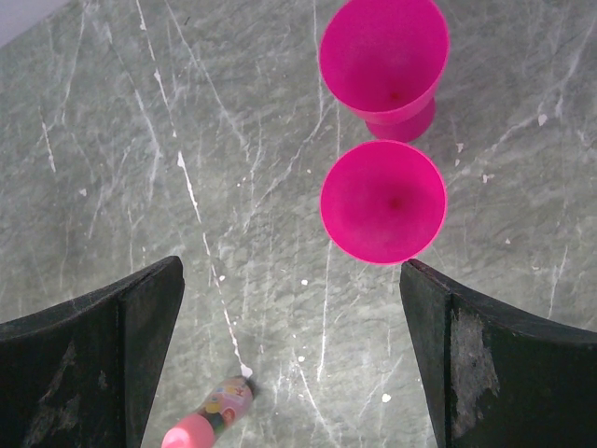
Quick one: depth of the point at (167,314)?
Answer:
From the viewpoint of this photo, the point at (167,314) is 13.0cm away.
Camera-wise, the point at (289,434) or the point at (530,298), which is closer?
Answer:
Between the point at (289,434) and the point at (530,298), the one more in the foreground is the point at (530,298).
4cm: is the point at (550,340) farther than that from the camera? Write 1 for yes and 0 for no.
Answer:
1
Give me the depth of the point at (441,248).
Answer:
Along the camera's viewing axis, the point at (441,248) is 38.8cm out.
